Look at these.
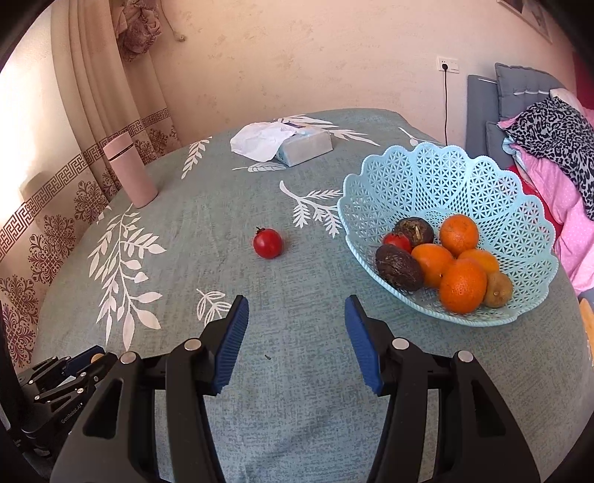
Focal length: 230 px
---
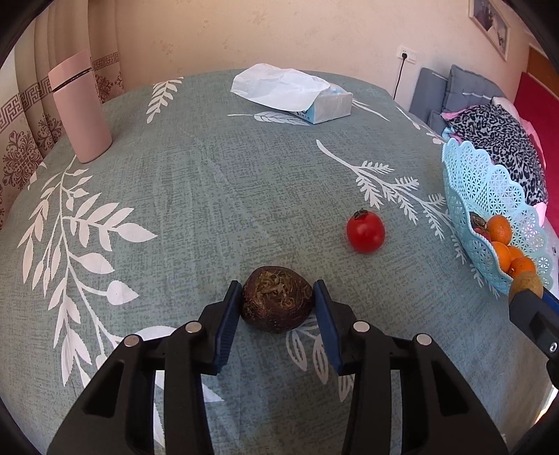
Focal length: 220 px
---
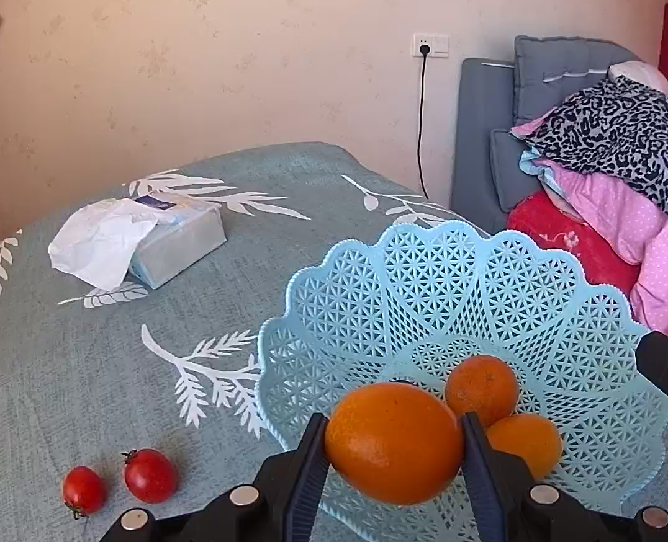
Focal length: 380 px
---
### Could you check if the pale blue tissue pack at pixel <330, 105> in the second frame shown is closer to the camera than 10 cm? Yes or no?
No.

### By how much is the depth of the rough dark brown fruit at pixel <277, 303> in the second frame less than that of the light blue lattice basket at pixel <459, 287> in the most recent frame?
15.3 cm.

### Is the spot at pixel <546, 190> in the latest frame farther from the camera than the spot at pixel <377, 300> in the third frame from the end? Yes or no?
Yes.

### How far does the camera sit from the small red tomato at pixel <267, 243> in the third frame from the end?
22.1 cm.

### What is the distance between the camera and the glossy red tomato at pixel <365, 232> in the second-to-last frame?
13.7 cm.

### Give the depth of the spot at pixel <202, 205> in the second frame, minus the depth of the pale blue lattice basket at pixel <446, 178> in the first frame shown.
-5.5 cm.

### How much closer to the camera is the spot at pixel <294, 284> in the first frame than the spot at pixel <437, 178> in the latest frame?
132.2 cm.

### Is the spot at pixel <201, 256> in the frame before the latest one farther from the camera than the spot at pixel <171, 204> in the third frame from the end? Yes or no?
No.

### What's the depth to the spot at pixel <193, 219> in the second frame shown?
15.7 cm.

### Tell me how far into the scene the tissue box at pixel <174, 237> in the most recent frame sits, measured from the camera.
31.6 cm.

